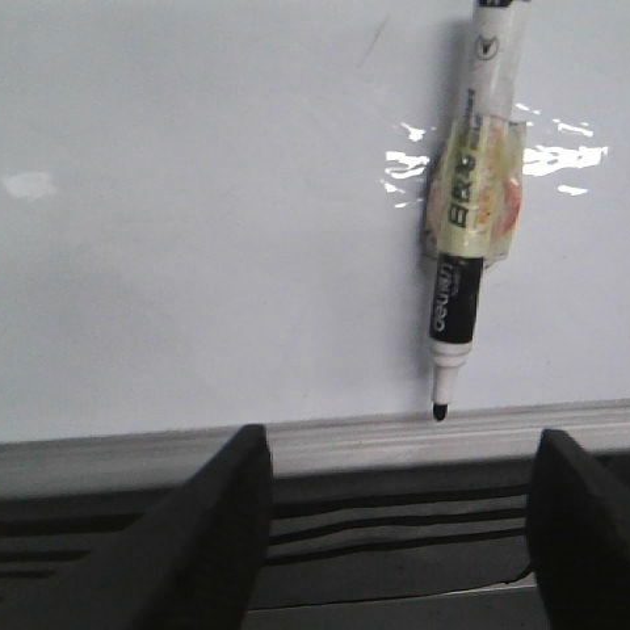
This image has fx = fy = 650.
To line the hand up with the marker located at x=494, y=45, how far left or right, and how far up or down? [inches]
1.0 inches to the right, 2.8 inches up
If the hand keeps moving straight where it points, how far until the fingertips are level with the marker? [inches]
3.9 inches
